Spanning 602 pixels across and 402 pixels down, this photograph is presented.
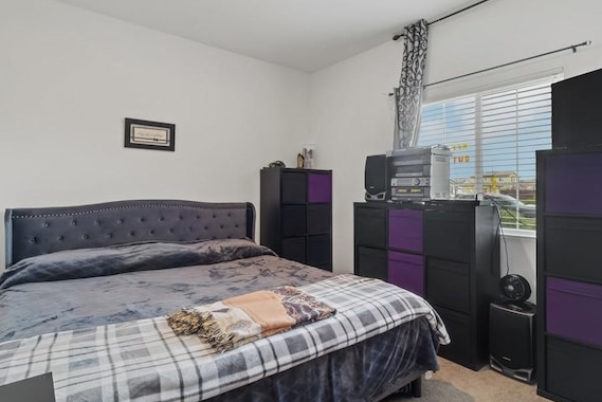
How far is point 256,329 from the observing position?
1.33 meters

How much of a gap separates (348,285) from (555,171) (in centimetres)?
146

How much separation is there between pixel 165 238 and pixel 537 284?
3039mm

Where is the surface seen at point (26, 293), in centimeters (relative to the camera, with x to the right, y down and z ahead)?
(-165, 56, 198)

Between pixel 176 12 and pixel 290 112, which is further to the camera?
pixel 290 112

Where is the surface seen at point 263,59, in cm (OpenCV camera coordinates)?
(-45, -171, 410)

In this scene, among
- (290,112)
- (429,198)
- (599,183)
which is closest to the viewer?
(599,183)

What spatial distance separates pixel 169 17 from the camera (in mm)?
3094

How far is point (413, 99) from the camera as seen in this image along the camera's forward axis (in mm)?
3273

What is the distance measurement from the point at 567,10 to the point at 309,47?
2236mm

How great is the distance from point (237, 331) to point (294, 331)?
10.2 inches

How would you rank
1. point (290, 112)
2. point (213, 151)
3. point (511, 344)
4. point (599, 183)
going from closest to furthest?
1. point (599, 183)
2. point (511, 344)
3. point (213, 151)
4. point (290, 112)

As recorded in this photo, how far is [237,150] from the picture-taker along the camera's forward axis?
391cm

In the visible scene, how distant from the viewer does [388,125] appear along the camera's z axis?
143 inches

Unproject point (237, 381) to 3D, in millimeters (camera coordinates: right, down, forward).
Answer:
(-224, 634, 1167)

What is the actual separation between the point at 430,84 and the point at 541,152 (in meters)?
1.42

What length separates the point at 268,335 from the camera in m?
1.35

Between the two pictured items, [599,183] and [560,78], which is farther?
[560,78]

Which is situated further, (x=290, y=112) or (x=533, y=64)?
(x=290, y=112)

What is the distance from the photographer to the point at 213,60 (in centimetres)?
372

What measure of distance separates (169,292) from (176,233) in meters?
1.39

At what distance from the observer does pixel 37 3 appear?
2.73 m

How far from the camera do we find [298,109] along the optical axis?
14.8 ft
